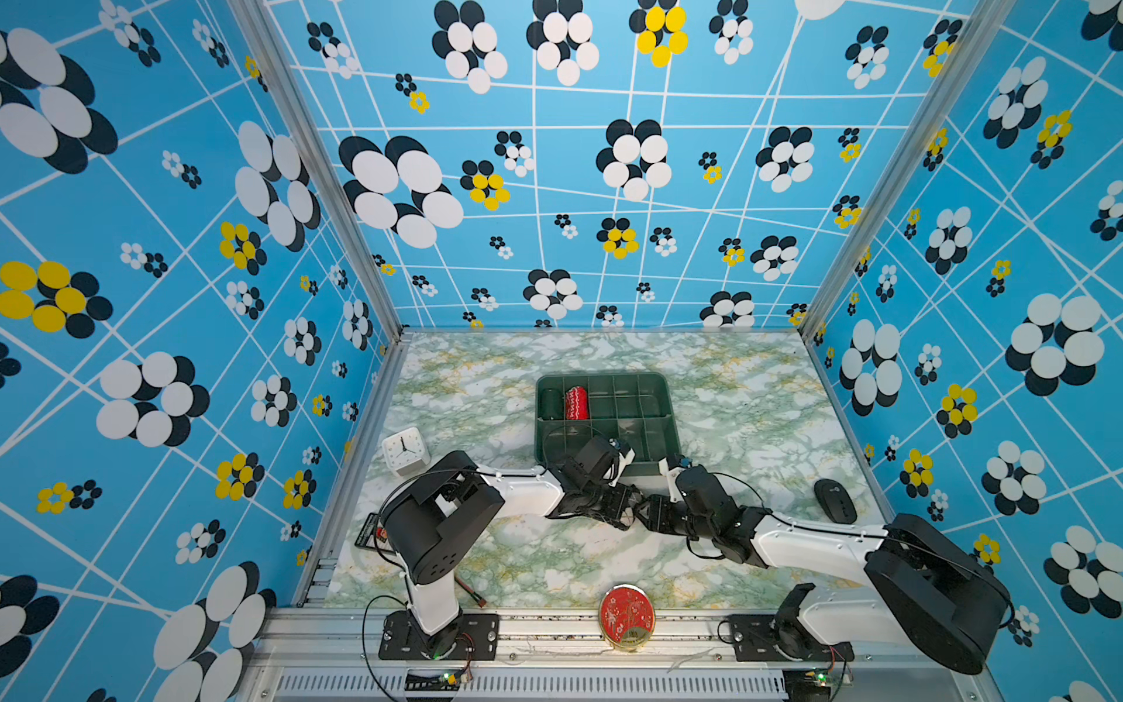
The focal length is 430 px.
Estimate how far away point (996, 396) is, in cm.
70.6
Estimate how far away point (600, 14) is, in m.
0.725
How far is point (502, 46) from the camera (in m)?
0.756
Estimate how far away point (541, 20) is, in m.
0.730
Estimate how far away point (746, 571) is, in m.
0.824
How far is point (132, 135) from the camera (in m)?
0.530
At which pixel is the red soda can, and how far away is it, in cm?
(577, 399), 100.6 cm
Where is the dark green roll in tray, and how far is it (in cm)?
(551, 401), 100.7 cm
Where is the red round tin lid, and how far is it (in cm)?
(628, 613), 74.5 cm
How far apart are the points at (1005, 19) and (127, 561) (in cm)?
148.8
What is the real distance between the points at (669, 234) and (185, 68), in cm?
89.9
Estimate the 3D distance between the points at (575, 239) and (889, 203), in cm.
68.9
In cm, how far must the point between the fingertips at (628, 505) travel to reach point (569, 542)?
14.2
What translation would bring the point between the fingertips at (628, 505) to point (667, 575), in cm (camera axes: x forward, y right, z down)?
-7.5, 6.5, 11.0
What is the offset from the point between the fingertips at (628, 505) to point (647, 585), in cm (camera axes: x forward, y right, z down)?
-8.7, 2.5, 12.3
